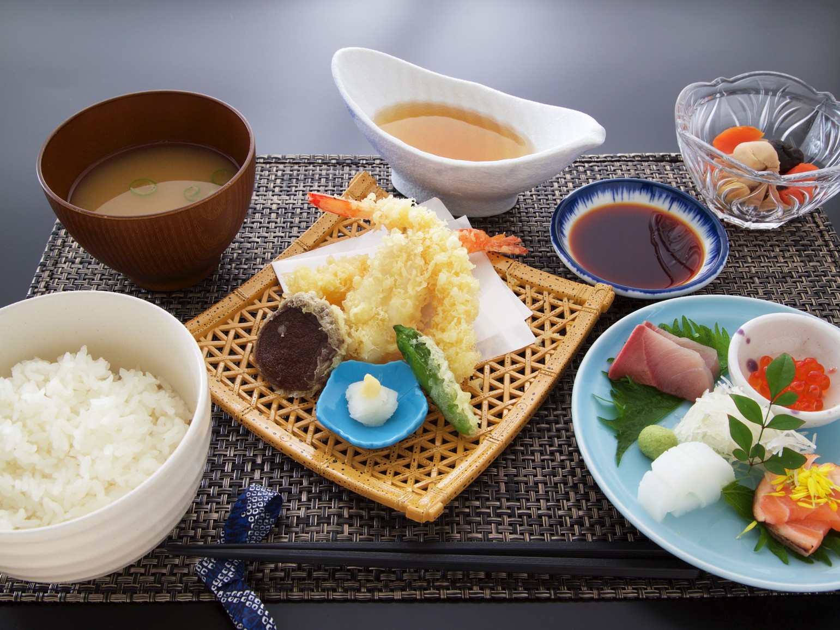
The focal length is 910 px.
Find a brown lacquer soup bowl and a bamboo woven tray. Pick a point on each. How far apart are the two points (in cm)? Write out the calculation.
Brown lacquer soup bowl: at (159, 229), depth: about 43.4 cm
Bamboo woven tray: at (435, 441), depth: about 42.0 cm
Gap in the image plane: about 16.5 cm
Depth gap = 43.4 - 42.0 = 1.4 cm
Total distance = sqrt(gap in the image plane^2 + depth gap^2) = sqrt(16.5^2 + 1.4^2) = 16.6 cm
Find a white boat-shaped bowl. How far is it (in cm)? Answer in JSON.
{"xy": [448, 174], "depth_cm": 49.1}
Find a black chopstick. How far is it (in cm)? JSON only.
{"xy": [464, 558], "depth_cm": 38.4}
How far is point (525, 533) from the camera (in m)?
0.404
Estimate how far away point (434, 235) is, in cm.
45.1
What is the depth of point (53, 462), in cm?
36.9
